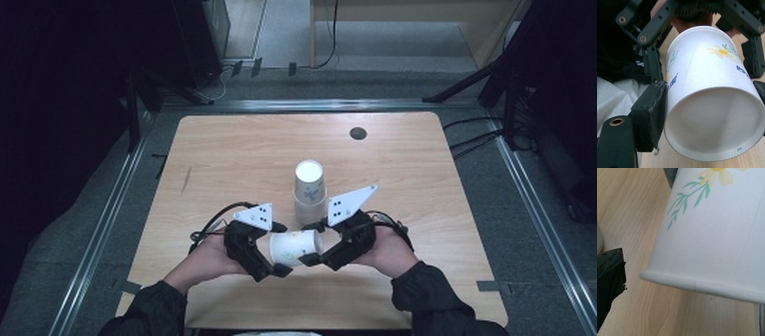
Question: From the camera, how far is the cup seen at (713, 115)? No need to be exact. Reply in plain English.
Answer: Around 72 millimeters.

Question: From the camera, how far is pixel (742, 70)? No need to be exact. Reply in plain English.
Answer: Around 80 millimeters.

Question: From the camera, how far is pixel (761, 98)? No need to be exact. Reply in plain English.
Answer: Around 77 millimeters.

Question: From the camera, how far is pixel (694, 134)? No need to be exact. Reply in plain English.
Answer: Around 77 millimeters.

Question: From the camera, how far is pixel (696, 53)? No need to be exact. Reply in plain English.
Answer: Around 86 millimeters.

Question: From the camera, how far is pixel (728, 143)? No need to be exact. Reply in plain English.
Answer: Around 79 millimeters.

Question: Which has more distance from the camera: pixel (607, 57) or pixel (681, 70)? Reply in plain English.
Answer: It would be pixel (607, 57).

